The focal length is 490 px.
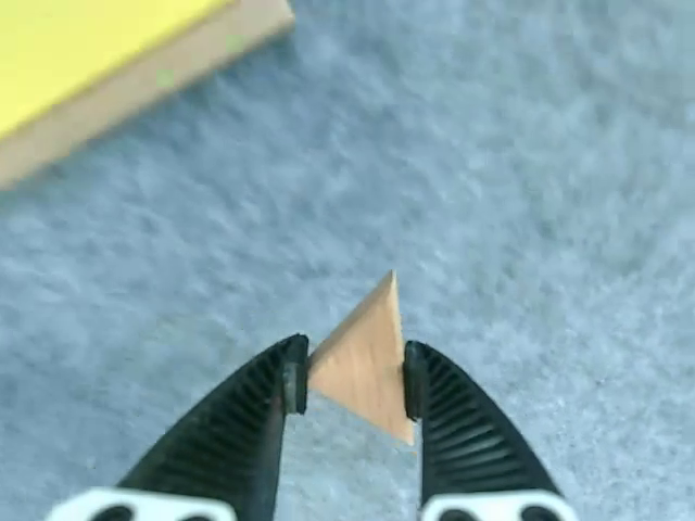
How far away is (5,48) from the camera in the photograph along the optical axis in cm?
12.2

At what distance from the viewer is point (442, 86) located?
0.14 m

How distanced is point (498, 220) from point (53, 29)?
0.13 metres

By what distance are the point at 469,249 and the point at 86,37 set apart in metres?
0.12

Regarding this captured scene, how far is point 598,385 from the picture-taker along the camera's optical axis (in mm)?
171

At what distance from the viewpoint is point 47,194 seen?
0.14 meters

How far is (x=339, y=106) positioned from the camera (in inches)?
5.44

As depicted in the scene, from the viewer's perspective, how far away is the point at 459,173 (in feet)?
0.48

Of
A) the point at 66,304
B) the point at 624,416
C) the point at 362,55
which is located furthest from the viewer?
the point at 624,416

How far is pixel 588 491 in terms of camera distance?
18.5 centimetres

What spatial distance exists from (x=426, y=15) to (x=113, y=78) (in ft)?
0.27

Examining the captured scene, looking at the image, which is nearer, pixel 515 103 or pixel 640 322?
pixel 515 103

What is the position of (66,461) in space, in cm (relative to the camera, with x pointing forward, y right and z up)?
(17.2, -10.3, -7.1)

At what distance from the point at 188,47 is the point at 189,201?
1.69 inches

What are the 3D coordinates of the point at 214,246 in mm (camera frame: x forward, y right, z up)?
(150, -45, 4)

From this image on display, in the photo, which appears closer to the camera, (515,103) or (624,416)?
(515,103)

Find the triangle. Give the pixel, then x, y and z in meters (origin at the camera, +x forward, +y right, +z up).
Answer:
(367, 338), at (0.111, 0.001, -0.018)

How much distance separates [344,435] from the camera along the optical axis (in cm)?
17.4
